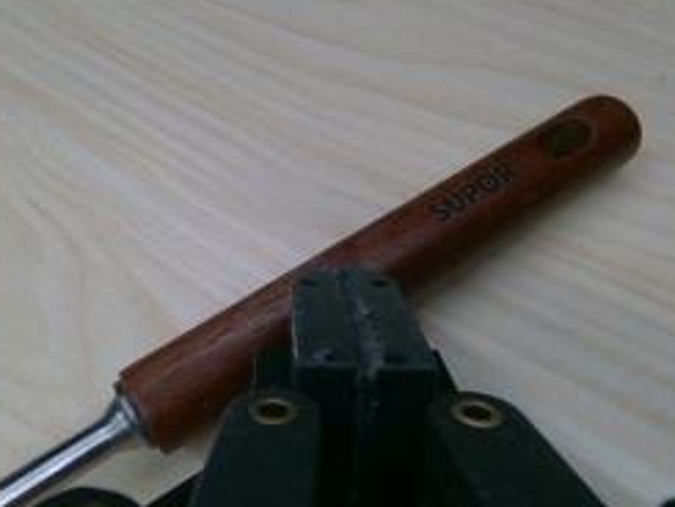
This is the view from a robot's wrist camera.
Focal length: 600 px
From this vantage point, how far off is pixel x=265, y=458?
0.062 m.
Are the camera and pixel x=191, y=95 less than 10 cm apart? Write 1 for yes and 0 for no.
0
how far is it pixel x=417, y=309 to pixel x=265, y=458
It's about 0.064 m.
